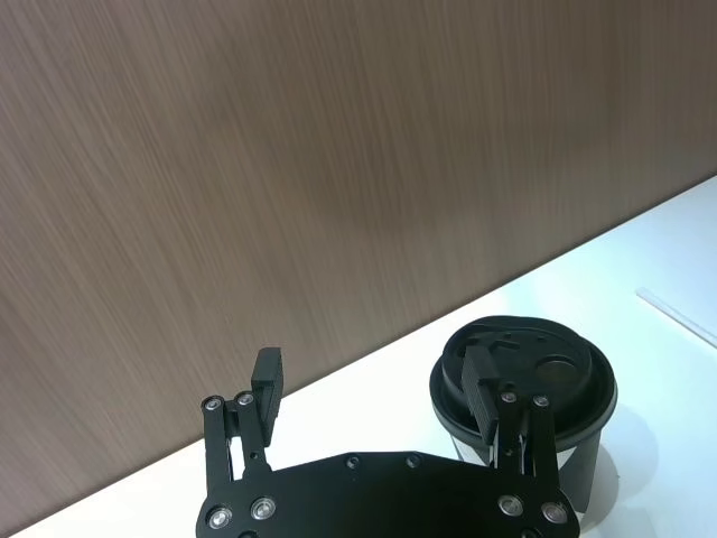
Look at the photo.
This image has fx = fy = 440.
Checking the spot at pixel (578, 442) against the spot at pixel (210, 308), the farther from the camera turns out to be the spot at pixel (210, 308).
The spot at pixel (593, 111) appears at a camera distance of 0.478 m.
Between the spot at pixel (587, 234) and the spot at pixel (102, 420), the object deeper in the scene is the spot at pixel (587, 234).
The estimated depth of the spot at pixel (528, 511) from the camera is 0.106 m.
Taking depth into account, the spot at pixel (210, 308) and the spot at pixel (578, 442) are 0.284 m apart.
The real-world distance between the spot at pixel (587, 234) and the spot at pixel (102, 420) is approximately 0.545 m.
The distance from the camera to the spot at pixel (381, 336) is 0.447 m.
